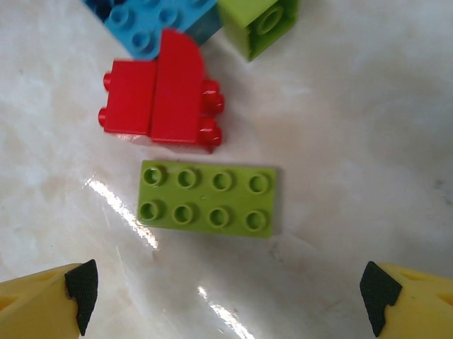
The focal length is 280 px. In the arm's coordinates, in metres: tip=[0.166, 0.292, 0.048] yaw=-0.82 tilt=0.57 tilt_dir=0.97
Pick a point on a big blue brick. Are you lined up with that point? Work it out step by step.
Big blue brick: at (136, 21)
Spot straight below the gripper: (239, 255)
Gap right in the picture ≈ -0.046 m
Gap up in the picture ≈ 0.110 m
Picture right, in the arm's axes = (cos(yaw), sin(yaw)) = (cos(-0.82), sin(-0.82)) = (0.682, -0.731)
Picture up, in the arm's axes = (-sin(yaw), cos(yaw)) = (0.731, 0.682)
Move = gap right * picture right + gap up * picture up = -0.046 * (0.682, -0.731) + 0.110 * (0.731, 0.682) = (0.049, 0.109) m
Goal = tip + move = (0.166, 0.292) + (0.049, 0.109) = (0.215, 0.401) m
Distance to move = sqrt(0.049^2 + 0.109^2) = 0.120 m
Lined up (within 0.02 m)? 0.120 >= 0.02, so no
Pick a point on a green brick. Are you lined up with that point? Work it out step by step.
Green brick: at (219, 199)
Spot straight below the gripper: (239, 255)
Gap right in the picture ≈ -0.008 m
Gap up in the picture ≈ 0.027 m
Picture right, in the arm's axes = (cos(yaw), sin(yaw)) = (cos(-0.82), sin(-0.82)) = (0.682, -0.731)
Picture up, in the arm's axes = (-sin(yaw), cos(yaw)) = (0.731, 0.682)
Move = gap right * picture right + gap up * picture up = -0.008 * (0.682, -0.731) + 0.027 * (0.731, 0.682) = (0.014, 0.024) m
Goal = tip + move = (0.166, 0.292) + (0.014, 0.024) = (0.180, 0.316) m
Distance to move = sqrt(0.014^2 + 0.024^2) = 0.028 m
Lined up (within 0.02 m)? 0.028 >= 0.02, so no
